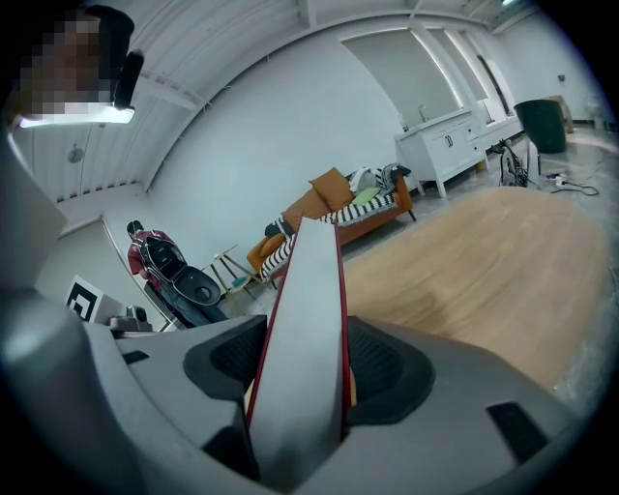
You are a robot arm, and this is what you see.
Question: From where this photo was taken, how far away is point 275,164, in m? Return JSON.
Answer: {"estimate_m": 1.75}

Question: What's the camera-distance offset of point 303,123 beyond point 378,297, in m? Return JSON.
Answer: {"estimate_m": 1.23}

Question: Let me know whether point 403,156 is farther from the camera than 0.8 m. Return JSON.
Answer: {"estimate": true}

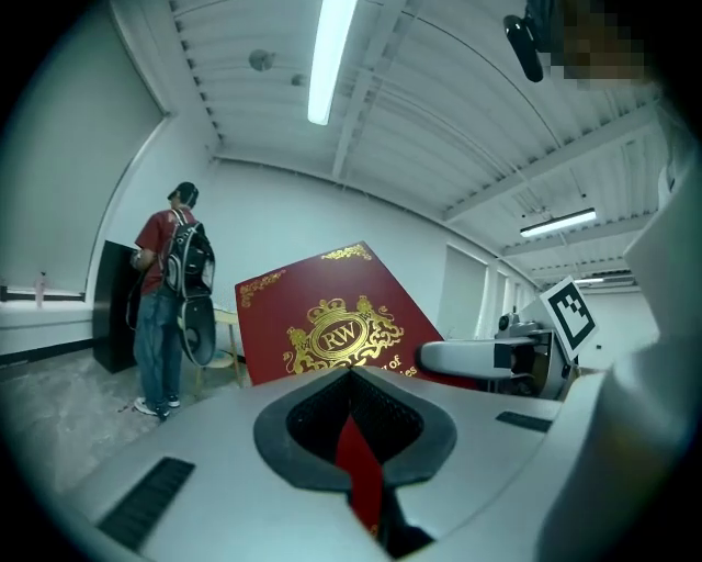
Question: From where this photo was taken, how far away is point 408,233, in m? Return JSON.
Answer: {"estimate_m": 2.64}

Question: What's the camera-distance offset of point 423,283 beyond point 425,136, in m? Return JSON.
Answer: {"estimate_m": 1.19}

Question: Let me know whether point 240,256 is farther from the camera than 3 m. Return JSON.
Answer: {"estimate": false}

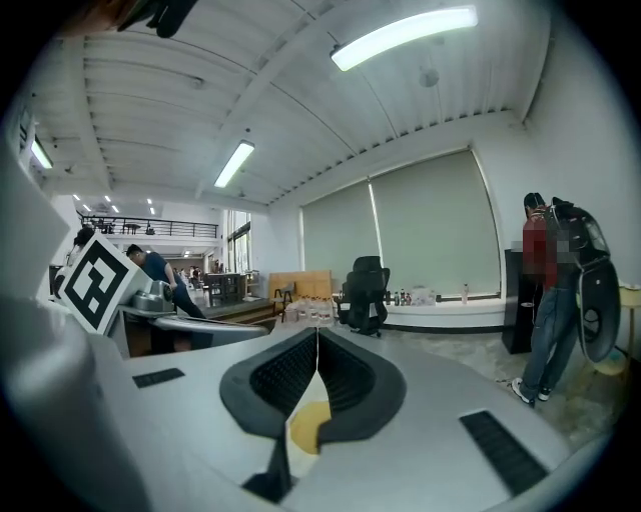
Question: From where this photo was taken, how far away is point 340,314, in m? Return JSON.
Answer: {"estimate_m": 1.86}

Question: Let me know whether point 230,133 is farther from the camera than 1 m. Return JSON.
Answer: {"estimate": true}

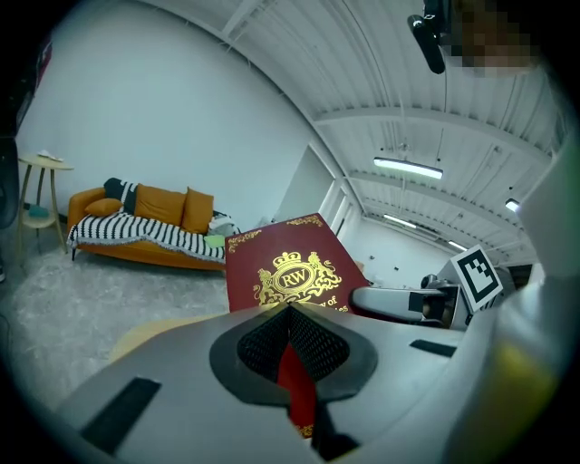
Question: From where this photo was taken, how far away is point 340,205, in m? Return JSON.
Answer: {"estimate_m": 4.18}

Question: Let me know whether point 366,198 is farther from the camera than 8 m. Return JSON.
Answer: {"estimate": false}

